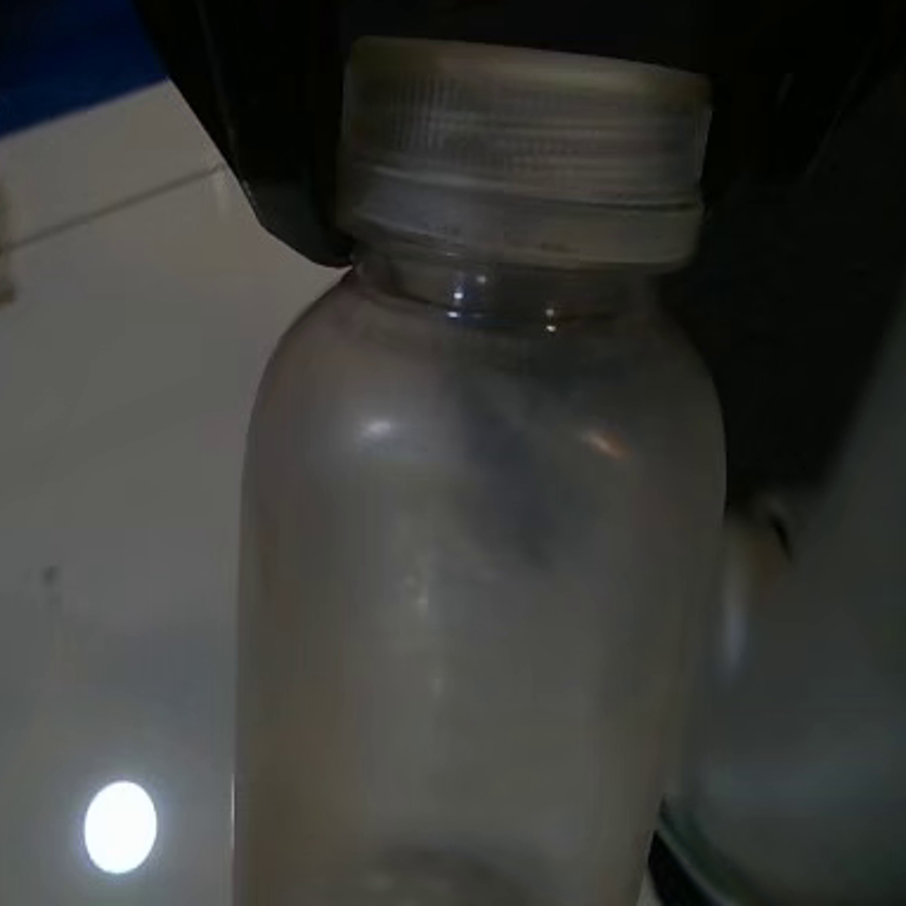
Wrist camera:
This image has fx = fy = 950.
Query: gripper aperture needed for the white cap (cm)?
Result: From the image, the width of the white cap is estimated at 1.7 cm.
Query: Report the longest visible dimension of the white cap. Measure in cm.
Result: The physical length of the white cap comes to roughly 3.2 cm.
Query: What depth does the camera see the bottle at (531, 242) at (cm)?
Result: Measured from the camera, the bottle at (531, 242) is 8.2 cm away.
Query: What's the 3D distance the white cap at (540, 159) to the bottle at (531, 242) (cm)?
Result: From the white cap at (540, 159) to the bottle at (531, 242) it is 0.7 cm.
